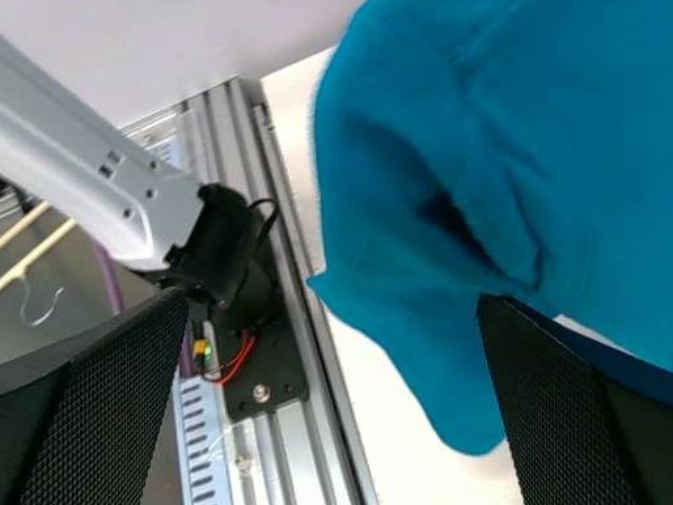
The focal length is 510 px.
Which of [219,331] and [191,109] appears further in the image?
[191,109]

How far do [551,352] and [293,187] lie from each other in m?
0.437

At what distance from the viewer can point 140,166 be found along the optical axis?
31.1cm

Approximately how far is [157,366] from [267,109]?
0.518 metres

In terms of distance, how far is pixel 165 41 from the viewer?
0.568 m

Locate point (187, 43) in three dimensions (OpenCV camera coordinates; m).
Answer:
(-0.170, -0.239, 0.577)

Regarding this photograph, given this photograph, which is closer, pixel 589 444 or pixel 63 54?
pixel 589 444

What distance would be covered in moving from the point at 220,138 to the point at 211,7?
0.464ft

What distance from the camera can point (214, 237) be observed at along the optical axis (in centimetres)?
34.8

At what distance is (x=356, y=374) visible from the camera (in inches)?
16.11

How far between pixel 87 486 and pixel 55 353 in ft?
0.082

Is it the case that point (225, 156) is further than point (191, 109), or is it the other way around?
point (191, 109)

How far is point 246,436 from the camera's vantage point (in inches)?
16.12

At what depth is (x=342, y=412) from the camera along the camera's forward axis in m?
0.399

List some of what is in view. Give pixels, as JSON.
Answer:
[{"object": "teal hem", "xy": [436, 314]}]

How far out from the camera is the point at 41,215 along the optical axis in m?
0.608

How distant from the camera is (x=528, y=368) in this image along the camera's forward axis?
4.49 inches

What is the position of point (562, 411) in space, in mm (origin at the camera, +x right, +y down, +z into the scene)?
(43, 30, 98)
